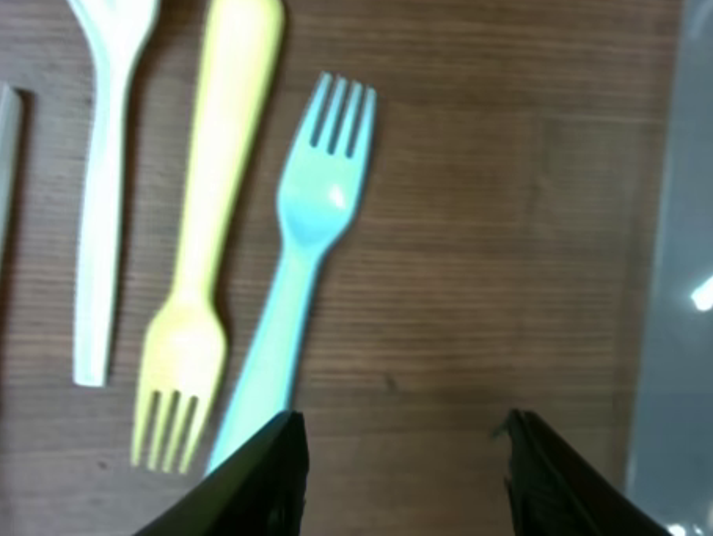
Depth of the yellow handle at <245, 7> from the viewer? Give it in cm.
16.2cm.
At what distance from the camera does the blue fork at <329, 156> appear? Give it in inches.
6.8in.
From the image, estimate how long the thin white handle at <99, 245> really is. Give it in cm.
10.4cm.
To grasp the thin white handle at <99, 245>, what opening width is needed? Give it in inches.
0.5in.
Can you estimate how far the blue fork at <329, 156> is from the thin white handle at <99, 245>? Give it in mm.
80mm.
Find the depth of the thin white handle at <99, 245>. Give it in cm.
16.5cm.
